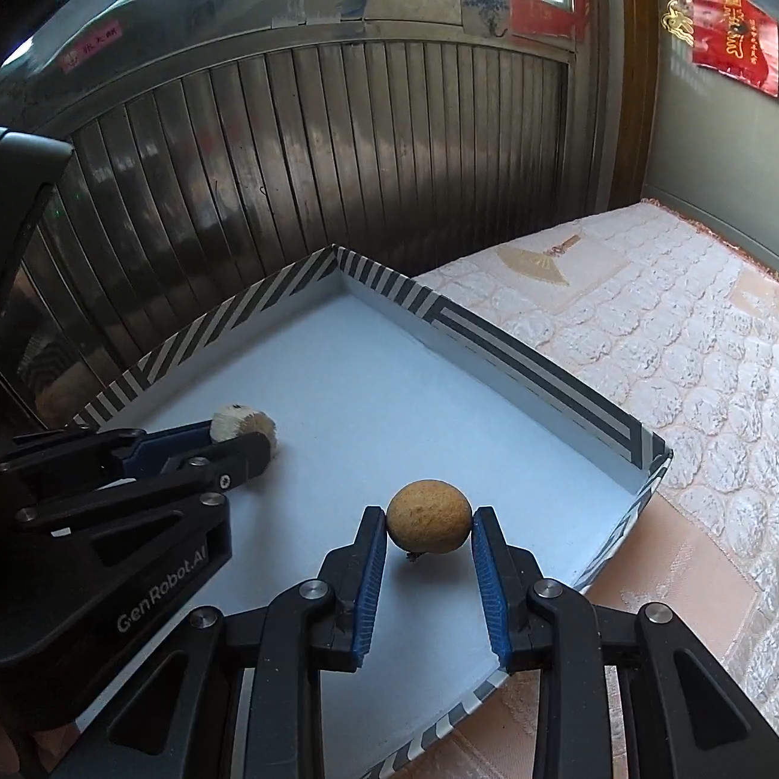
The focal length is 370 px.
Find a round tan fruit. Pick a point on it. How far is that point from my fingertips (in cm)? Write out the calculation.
Where the fingertips would meet: at (424, 527), depth ≈ 12.9 cm
Round tan fruit: at (429, 523), depth ≈ 11.2 cm
Forward = object depth - fingertip depth = 11.2 - 12.9 = -1.7 cm
Right of the fingertips ≈ 0.1 cm
Down from the fingertips ≈ -0.6 cm
Total distance = √(forward² + right² + down²) = √((-1.7)² + 0.1² + (-0.6)²) = 1.8 cm
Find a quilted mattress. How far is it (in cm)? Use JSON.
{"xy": [719, 372], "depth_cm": 18.4}
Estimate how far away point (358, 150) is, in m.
0.258
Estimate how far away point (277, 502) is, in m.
0.150
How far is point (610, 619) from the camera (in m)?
0.068
